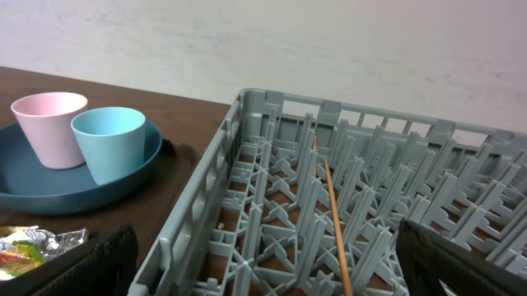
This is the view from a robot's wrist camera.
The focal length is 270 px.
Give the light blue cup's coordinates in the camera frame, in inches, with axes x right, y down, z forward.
[-8.0, -0.9, 12.9]
